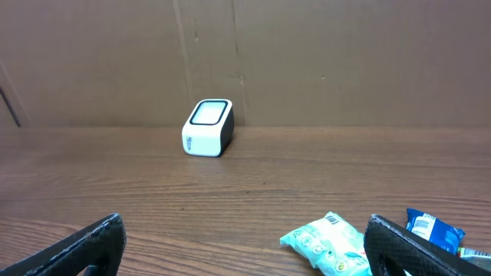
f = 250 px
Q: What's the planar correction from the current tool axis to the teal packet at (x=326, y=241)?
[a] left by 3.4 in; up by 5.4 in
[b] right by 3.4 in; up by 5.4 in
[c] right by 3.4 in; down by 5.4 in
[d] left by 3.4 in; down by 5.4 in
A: [c]
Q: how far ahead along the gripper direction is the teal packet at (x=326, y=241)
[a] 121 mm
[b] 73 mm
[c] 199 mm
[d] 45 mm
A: [a]
